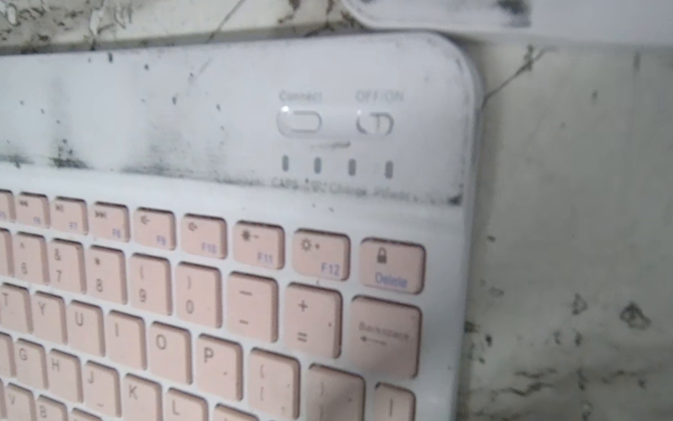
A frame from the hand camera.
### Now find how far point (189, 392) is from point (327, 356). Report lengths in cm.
Approx. 4.6 centimetres

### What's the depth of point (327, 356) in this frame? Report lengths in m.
Approx. 0.105 metres

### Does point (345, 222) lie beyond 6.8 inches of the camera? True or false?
False

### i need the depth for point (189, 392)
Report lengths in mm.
Approx. 126 millimetres

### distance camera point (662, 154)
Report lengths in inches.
Approx. 2.8 inches

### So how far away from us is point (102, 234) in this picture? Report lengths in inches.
Approx. 5.4 inches

